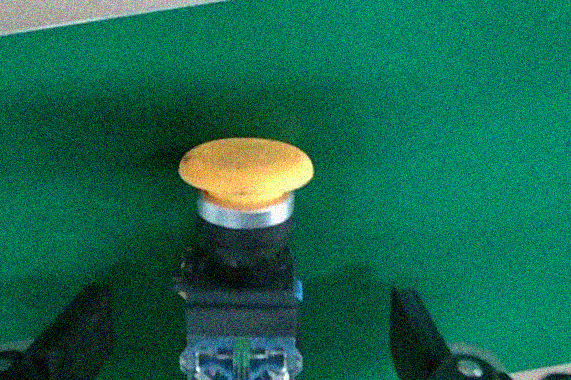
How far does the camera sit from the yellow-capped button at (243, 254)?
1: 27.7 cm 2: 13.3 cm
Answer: 2
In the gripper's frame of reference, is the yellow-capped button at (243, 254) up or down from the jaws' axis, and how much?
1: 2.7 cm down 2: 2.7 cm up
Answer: 2
